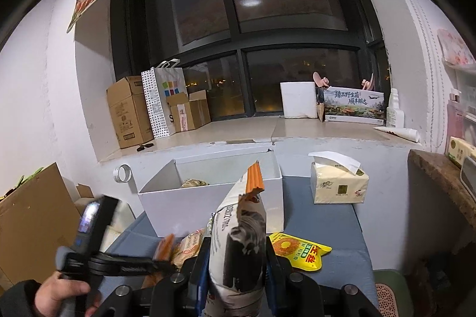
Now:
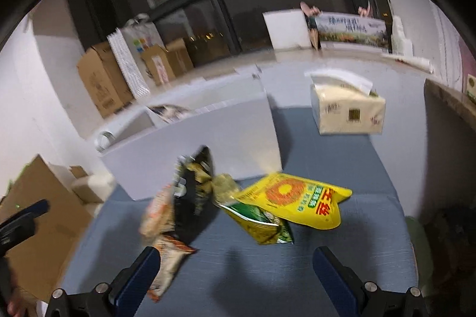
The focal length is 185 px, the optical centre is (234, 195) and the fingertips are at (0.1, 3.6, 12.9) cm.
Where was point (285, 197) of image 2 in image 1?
[285, 250]
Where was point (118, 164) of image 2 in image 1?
[151, 205]
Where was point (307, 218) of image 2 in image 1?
[299, 264]
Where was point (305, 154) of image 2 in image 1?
[301, 219]
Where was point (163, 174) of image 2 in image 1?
[191, 221]
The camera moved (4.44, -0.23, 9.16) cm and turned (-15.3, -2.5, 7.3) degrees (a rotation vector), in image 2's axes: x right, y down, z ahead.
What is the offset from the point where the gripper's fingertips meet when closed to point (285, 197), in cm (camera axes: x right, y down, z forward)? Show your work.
In image 1: (285, 250)
Lens distortion: too large to triangulate
Depth by eye: about 20.1 cm
Right of the camera: about 5.7 cm
Down from the camera: about 0.3 cm
From the fingertips = (right, down, depth) - fingertips = (5.7, 0.3, 20.1) - (0.1, 3.6, 12.9) = (5.6, -3.3, 7.2) cm
Is that point where the fingertips would close? no
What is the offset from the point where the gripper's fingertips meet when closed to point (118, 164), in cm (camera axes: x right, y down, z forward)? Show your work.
In image 1: (151, 205)
Lens distortion: too large to triangulate
Depth by eye: about 26.1 cm
Right of the camera: about -19.4 cm
Down from the camera: about -5.1 cm
From the fingertips = (right, down, depth) - fingertips = (-19.4, -5.1, 26.1) - (0.1, 3.6, 12.9) = (-19.5, -8.7, 13.2) cm
Is that point where the fingertips would close? no
